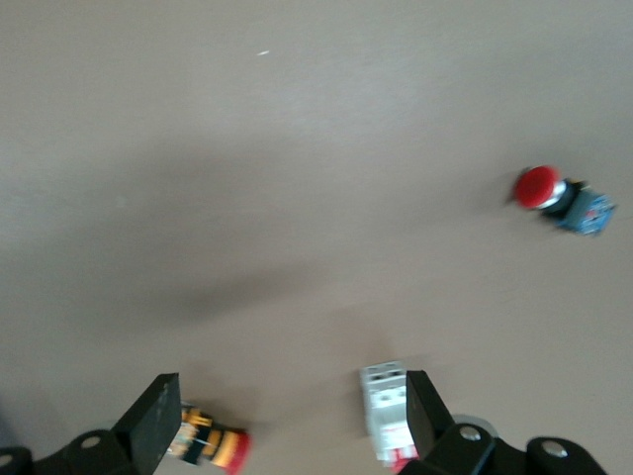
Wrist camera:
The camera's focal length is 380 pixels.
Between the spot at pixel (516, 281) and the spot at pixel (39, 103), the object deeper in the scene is the spot at pixel (516, 281).
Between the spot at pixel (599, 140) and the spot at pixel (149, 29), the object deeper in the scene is the spot at pixel (599, 140).
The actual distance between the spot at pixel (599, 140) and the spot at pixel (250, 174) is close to 31.3 cm.
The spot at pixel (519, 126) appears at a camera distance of 32.9 cm.
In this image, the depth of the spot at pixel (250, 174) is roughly 30.8 cm.
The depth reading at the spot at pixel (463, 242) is 35.0 cm.
